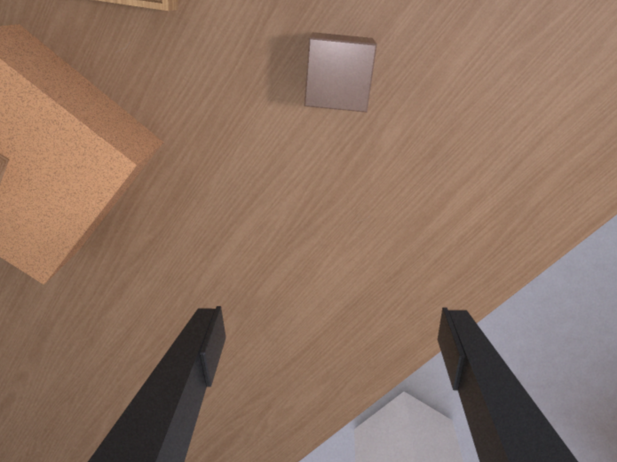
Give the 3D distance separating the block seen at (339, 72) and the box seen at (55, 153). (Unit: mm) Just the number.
214
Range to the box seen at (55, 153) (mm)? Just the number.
313
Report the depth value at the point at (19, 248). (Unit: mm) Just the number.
357
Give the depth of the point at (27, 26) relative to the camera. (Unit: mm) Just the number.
325
